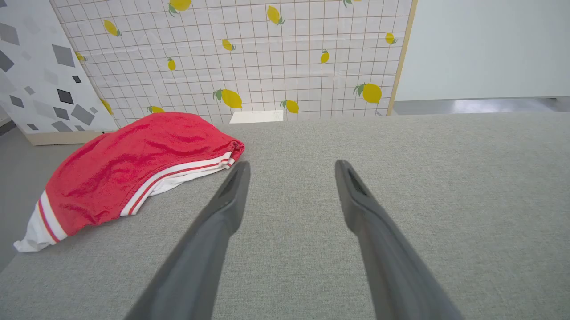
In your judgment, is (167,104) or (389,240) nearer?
(389,240)

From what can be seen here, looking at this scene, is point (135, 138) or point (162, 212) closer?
point (162, 212)

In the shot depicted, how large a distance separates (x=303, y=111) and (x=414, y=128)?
1.998 ft

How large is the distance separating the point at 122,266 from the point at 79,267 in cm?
5.2

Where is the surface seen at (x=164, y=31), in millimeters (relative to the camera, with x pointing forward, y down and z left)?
(769, -434, 433)

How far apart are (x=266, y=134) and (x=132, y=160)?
20.7 centimetres

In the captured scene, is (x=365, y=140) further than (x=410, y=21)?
No

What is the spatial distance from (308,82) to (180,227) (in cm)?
76.7

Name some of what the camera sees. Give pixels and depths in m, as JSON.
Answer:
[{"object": "garment", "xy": [134, 169], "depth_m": 0.283}]

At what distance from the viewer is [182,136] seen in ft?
1.04

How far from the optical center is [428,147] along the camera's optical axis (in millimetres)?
332

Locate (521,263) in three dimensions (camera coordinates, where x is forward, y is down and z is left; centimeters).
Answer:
(18.8, 10.5, -22.0)

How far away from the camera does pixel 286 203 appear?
259 mm

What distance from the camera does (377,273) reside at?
2.42 inches

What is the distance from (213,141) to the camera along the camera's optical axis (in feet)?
1.05

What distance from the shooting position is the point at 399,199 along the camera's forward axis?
25.3 centimetres

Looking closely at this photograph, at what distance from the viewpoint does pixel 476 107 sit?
114.0 centimetres

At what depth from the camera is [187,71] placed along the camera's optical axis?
0.86 metres
